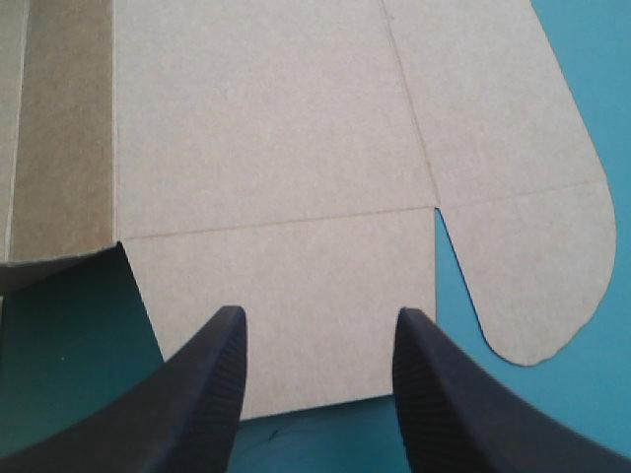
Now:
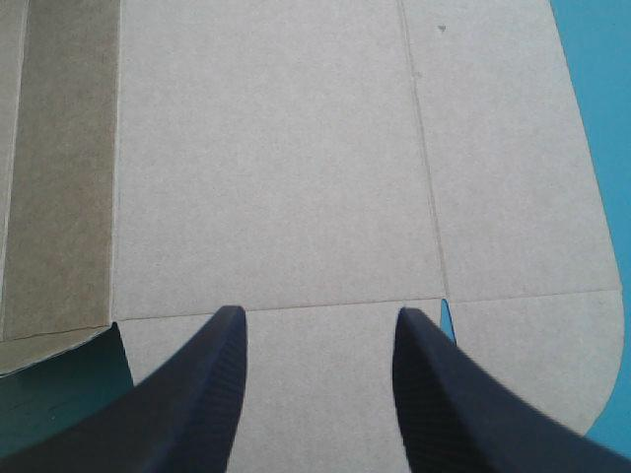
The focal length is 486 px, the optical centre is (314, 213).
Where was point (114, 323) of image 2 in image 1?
[119, 242]
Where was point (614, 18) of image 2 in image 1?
out of view
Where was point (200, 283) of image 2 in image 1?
[199, 203]
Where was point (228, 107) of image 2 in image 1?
[216, 56]
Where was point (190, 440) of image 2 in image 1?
on the gripper
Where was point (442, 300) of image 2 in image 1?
[434, 208]
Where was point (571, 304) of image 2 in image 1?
[558, 197]
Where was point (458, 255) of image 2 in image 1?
[446, 165]
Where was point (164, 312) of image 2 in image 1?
[165, 230]
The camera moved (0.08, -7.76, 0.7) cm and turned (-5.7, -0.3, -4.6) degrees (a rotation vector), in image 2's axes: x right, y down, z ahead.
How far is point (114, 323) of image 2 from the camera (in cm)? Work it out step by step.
Same point in image 1: (119, 242)
Lens distortion: small
Corrected for the turn = (119, 242) rotated by (5.7, 0.3, 4.6) degrees = (122, 178)
Disparity in y = 178 - 323 = -145 px
Pixels from centre = 178 - 213 = -35 px
Depth = (focal length × move down - pixels from centre × move ahead) / disparity = (486 × (-7.76) - (-35) × 0.7) / (-145) = (-3771.36 - (-24.5)) / (-145) = -3746.86 / (-145) = 25.8 cm
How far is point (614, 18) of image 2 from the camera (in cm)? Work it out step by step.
Same point in image 1: out of view, so can't triangulate
Depth ≈ 32.8 cm
